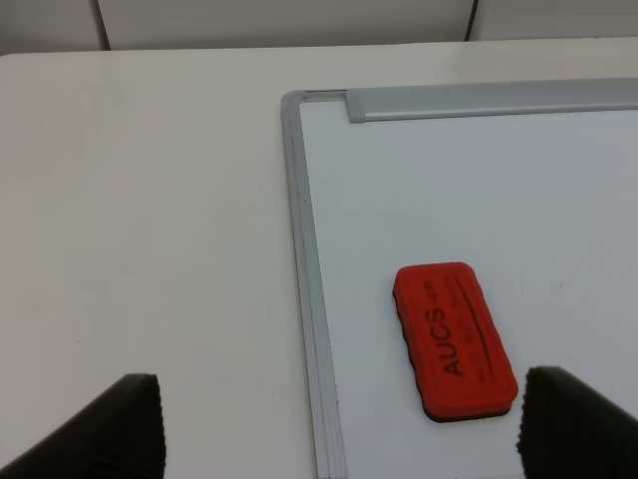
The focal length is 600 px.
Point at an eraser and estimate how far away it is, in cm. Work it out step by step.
Location: (454, 340)
Edge pixels: (433, 263), (476, 418)
Size in the image = √((476 − 433)² + (418 − 263)²) = 161 px
Physical size ≈ 11.3 cm
Depth = focal length × physical size ÷ size in the image = 600 × 11.3 ÷ 161 = 42.1 cm
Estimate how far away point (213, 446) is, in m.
0.37
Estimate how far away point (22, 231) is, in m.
0.47
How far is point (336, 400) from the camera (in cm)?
39.0
